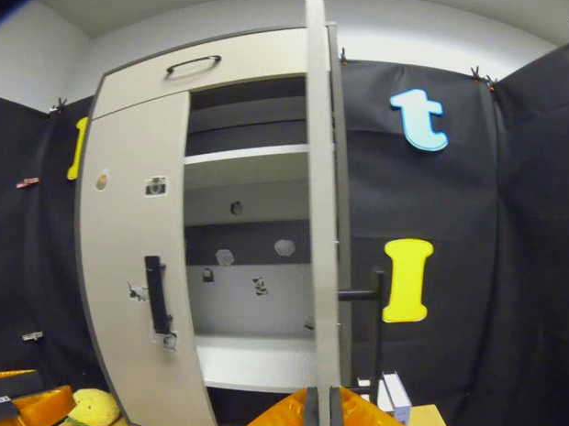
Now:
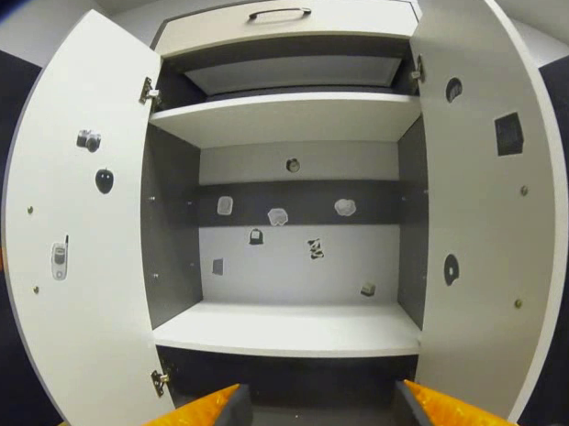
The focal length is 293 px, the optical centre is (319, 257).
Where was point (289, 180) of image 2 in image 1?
[235, 222]
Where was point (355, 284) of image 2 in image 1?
[299, 318]
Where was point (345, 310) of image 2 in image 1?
[285, 343]
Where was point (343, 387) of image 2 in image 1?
hidden
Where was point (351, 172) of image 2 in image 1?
[290, 213]
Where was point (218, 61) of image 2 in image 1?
hidden
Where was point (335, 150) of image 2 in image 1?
[275, 191]
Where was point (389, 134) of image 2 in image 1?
hidden
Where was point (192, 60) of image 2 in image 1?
hidden
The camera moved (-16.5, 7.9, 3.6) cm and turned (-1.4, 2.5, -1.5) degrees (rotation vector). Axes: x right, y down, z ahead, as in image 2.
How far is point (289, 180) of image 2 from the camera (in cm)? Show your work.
In image 1: (235, 222)
Lens distortion: too large to triangulate
Depth ~ 63.5 cm
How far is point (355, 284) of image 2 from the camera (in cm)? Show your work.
In image 1: (299, 318)
Lens distortion: too large to triangulate
Depth ~ 65.2 cm
